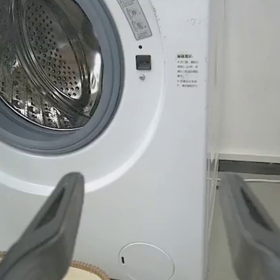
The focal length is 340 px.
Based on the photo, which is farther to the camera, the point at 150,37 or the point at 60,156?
the point at 60,156

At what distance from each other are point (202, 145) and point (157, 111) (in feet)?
0.282

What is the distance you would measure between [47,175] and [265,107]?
67.2 cm

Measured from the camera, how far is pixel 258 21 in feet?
3.008

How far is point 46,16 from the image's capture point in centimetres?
81.6

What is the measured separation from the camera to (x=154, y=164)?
0.554 m

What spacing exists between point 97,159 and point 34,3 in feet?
1.388

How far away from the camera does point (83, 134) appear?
594 mm

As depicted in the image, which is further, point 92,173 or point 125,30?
point 92,173

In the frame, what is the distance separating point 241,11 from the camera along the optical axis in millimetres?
920

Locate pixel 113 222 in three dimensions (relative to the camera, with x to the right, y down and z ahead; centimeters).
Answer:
(-4.9, 15.5, 63.3)

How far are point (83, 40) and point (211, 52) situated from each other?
0.475 metres

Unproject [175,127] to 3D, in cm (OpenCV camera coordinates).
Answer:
(5.3, -2.0, 51.8)

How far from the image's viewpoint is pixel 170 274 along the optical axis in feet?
2.148

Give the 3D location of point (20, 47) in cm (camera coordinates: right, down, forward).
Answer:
(-26.6, -20.7, 77.3)

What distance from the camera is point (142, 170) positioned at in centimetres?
56.6

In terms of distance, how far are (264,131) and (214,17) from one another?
2.104 feet

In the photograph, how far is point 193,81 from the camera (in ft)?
1.583

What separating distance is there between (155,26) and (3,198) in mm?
455

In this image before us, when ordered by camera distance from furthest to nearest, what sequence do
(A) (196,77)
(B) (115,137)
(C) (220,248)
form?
(C) (220,248) > (B) (115,137) > (A) (196,77)

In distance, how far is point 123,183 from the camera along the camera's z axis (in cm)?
58.8

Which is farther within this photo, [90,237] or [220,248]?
[220,248]

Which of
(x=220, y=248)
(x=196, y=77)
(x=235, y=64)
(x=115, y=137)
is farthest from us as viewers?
(x=235, y=64)
